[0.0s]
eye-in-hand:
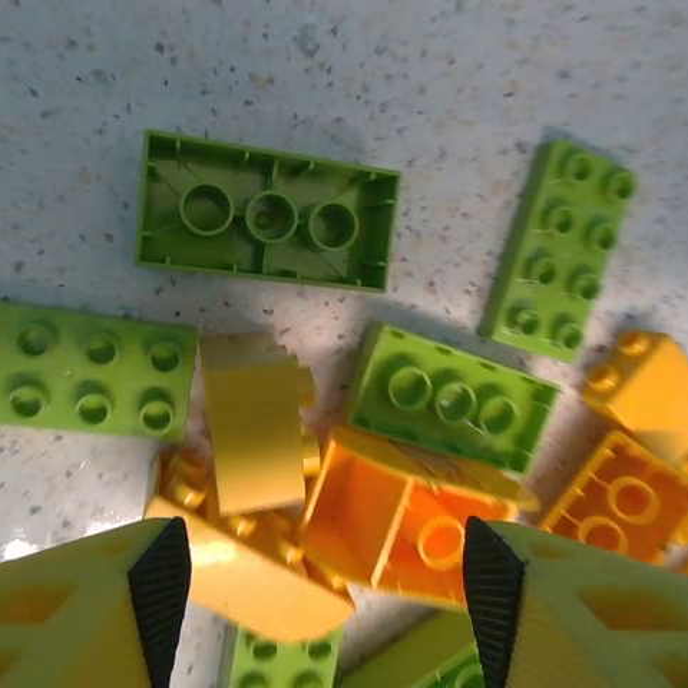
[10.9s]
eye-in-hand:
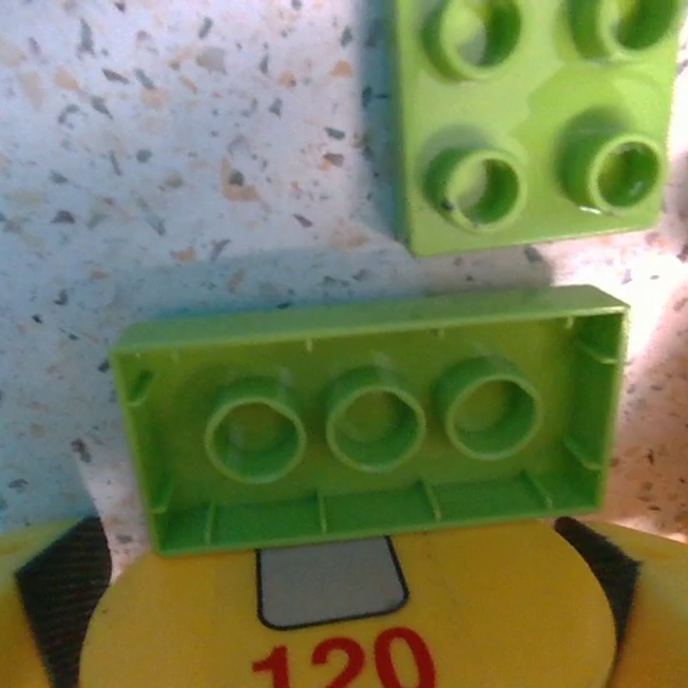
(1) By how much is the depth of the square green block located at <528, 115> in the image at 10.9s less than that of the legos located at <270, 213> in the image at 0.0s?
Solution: 8.1 centimetres
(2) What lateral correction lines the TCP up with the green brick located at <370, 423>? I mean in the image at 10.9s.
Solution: 0.6 centimetres to the right
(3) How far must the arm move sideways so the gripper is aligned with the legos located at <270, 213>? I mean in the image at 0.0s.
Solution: 1.6 centimetres to the left
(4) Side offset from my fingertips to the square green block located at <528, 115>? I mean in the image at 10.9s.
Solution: 2.3 centimetres to the right
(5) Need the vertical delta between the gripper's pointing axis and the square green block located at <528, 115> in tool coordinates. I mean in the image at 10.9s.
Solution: 6.7 centimetres up
